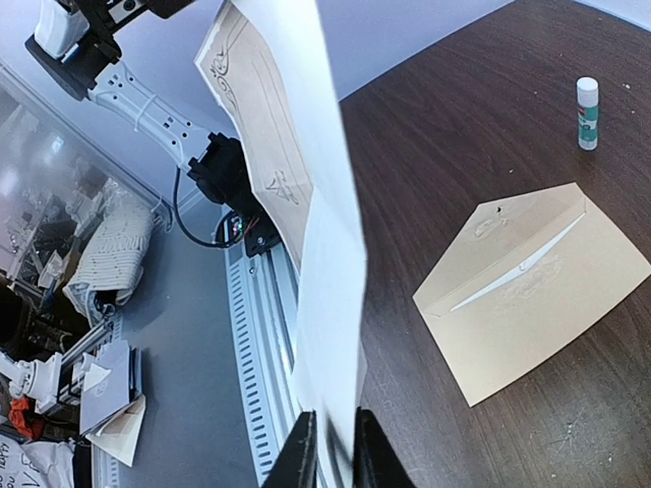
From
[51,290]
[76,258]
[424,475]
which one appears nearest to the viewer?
[424,475]

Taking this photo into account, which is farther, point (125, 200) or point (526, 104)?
point (125, 200)

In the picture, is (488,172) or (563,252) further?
(488,172)

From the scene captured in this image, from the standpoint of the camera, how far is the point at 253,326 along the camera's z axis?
17.38 inches

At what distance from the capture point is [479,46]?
0.512m

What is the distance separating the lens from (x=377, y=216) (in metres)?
0.435

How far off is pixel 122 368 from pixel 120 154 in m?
0.434

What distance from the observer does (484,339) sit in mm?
287

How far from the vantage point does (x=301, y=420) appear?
0.084 metres

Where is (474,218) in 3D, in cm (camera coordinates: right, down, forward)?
(14.5, -2.4, 32.5)

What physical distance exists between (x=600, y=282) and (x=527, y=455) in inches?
6.61

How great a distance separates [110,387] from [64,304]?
2545 mm

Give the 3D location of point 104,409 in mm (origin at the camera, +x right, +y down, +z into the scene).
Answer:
(-405, 301, 477)

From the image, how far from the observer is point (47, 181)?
0.959m

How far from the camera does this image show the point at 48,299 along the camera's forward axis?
217.6cm

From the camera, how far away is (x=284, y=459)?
0.066 m

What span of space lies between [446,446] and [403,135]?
41.0 cm

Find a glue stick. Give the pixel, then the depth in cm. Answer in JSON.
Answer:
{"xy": [587, 113], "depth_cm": 27.7}
